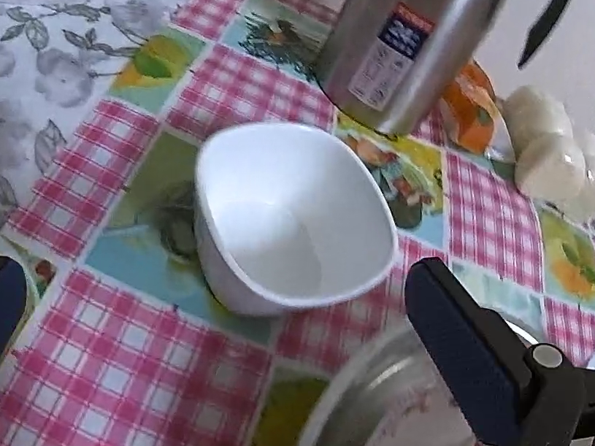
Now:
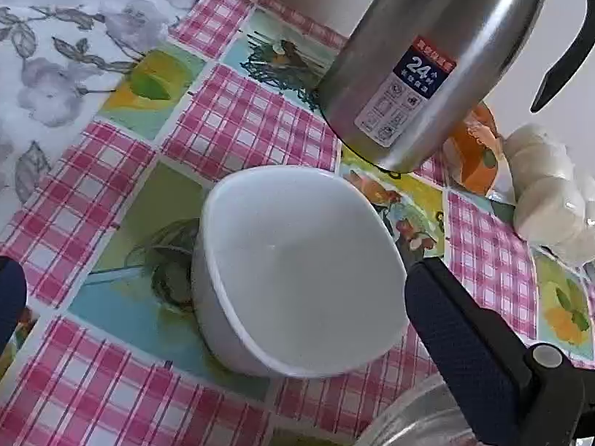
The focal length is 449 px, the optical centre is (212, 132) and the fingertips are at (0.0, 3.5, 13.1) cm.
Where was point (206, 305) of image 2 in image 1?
[207, 254]
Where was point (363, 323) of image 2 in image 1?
[354, 262]
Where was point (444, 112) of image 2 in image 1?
[432, 72]
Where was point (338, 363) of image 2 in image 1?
[326, 296]
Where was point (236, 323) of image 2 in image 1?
[235, 268]
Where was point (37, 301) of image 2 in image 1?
[57, 255]
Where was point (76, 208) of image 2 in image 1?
[89, 175]
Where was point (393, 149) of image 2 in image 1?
[387, 112]
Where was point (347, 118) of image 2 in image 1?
[341, 86]
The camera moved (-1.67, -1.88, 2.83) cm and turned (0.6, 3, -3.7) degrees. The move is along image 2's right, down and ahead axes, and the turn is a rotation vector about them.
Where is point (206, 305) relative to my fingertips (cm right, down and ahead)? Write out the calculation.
Match in image 1: (207, 254)
Lens distortion: too large to triangulate
Depth: about 19.2 cm
Right of the camera: about -0.3 cm
Down from the camera: about 7.8 cm
From the fingertips = (right, down, depth) - fingertips = (-0.3, 7.8, 19.2) - (0.0, 3.5, 13.1) = (-0.3, 4.3, 6.1) cm
Between the fingers? no
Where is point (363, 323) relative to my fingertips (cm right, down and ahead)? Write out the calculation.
Match in image 1: (354, 262)
Lens distortion: too large to triangulate
Depth: about 21.2 cm
Right of the camera: about 7.9 cm
Down from the camera: about 10.0 cm
From the fingertips = (right, down, depth) - fingertips = (7.9, 10.0, 21.2) - (0.0, 3.5, 13.1) = (7.9, 6.5, 8.1) cm
Between the fingers? no
